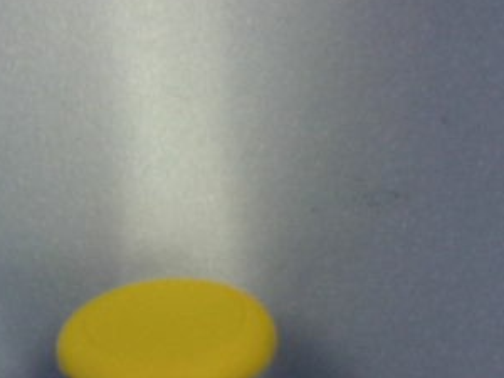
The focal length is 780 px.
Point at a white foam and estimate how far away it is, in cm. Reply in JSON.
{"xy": [313, 63], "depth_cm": 15.0}
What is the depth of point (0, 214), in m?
0.160
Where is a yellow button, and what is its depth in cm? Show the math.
Location: (157, 345)
Edges: (57, 346), (274, 346)
Apparent size = 274 - 57 = 217 px
Physical size ≈ 4.0 cm
Distance from the camera = focal length · physical size / apparent size = 780 · 4.0 / 217 = 14.4 cm
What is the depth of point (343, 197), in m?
0.156
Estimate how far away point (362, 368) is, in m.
0.165
